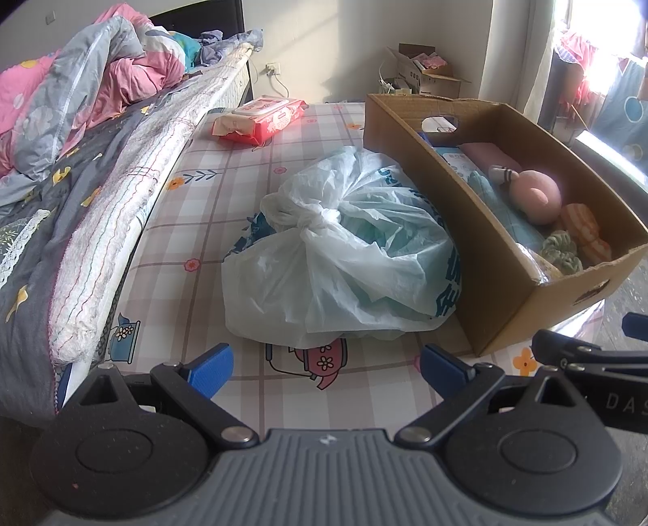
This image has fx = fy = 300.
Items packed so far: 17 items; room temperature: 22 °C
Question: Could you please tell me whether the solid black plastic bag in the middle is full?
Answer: The bag in the middle is actually whitish and translucent with some blue print, and it does look filled.

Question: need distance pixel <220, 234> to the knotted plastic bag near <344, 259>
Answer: approx. 20.8 cm

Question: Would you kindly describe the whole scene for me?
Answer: A plastic bag and a large open box holding soft-looking items sit on a checked surface in a sunlit room. To the left is a bed with a rumpled pink and grey blanket, and a red package lies further back. Black gripper parts with blue pads are visible along the bottom edge.

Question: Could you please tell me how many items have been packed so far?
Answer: 17 items

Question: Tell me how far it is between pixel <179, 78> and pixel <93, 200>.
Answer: approx. 81.8 cm

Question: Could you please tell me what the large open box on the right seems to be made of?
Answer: It seems to be made of brown cardboard.

